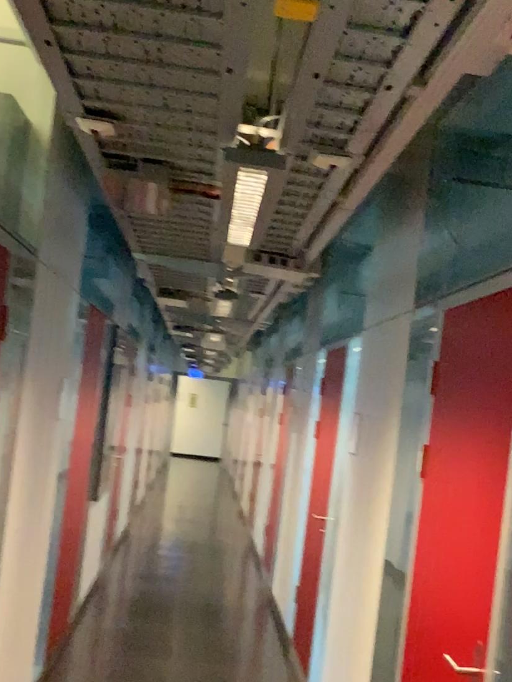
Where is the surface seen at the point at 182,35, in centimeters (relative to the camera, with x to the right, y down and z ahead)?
(-13, -54, 182)

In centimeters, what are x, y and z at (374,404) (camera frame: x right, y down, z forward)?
(52, 28, 437)

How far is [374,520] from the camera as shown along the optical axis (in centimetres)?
410

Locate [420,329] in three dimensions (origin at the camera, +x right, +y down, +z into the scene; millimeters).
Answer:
(661, -46, 3971)

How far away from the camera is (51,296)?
441 centimetres

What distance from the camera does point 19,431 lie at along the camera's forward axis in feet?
14.2

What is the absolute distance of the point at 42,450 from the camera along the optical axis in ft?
15.4

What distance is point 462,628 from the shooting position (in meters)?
2.66

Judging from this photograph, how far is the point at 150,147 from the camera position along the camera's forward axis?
106 inches

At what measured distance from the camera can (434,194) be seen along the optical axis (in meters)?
4.28

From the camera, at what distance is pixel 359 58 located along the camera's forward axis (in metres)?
1.83

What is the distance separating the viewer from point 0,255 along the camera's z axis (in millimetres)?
2995
